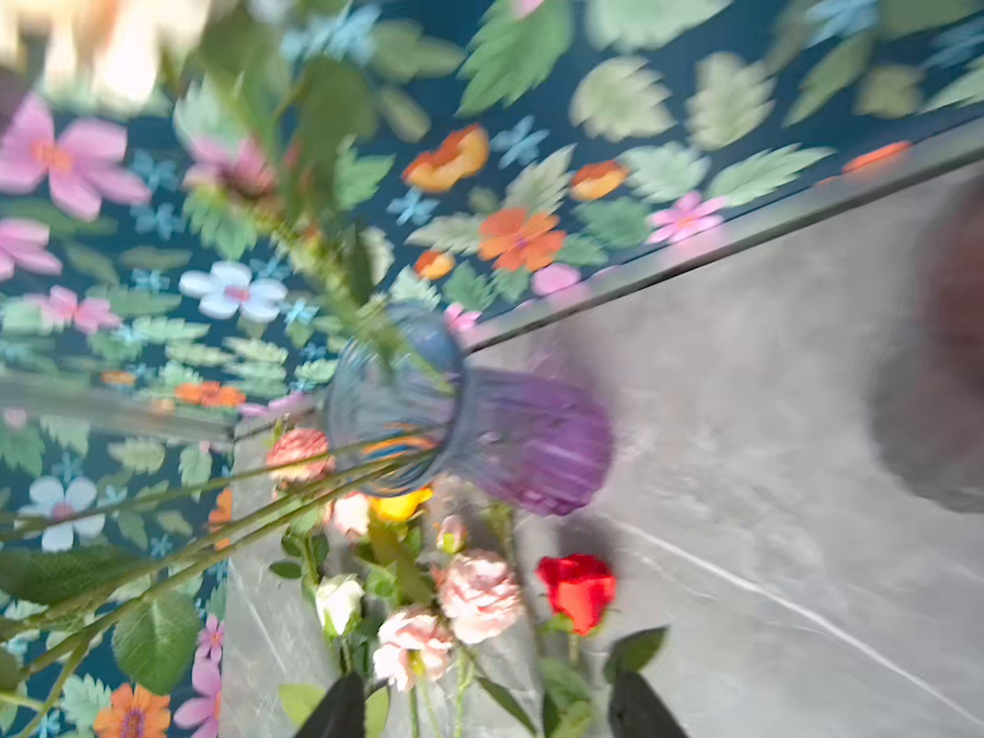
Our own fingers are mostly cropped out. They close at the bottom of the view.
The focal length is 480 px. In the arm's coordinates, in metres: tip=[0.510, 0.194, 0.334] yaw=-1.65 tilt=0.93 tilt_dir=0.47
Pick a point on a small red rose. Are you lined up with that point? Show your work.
Small red rose: pixel (580, 580)
Going straight down, the gripper lands at: (736, 605)
Error right in the image ≈ -0.095 m
Error up in the image ≈ 0.017 m
Image right, in the arm's axes = (cos(yaw), sin(yaw)) = (cos(-1.65), sin(-1.65)) = (-0.079, -0.997)
Image up, in the arm's axes = (-sin(yaw), cos(yaw)) = (0.997, -0.079)
Move = error right × image right + error up × image up = -0.095 × (-0.079, -0.997) + 0.017 × (0.997, -0.079) = (0.024, 0.093) m
Target = tip + move = (0.510, 0.194) + (0.024, 0.093) = (0.534, 0.287) m
Distance to move = √(0.024² + 0.093²) = 0.096 m
Lined up (within 0.02 m)? 0.096 ≥ 0.02, so no
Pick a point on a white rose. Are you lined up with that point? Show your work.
White rose: pixel (339, 595)
Going straight down, the gripper lands at: (736, 605)
Error right in the image ≈ -0.358 m
Error up in the image ≈ 0.002 m
Image right, in the arm's axes = (cos(yaw), sin(yaw)) = (cos(-1.65), sin(-1.65)) = (-0.079, -0.997)
Image up, in the arm's axes = (-sin(yaw), cos(yaw)) = (0.997, -0.079)
Move = error right × image right + error up × image up = -0.358 × (-0.079, -0.997) + 0.002 × (0.997, -0.079) = (0.030, 0.357) m
Target = tip + move = (0.510, 0.194) + (0.030, 0.357) = (0.540, 0.551) m
Distance to move = √(0.030² + 0.357²) = 0.358 m
Lined up (within 0.02 m)? 0.358 ≥ 0.02, so no
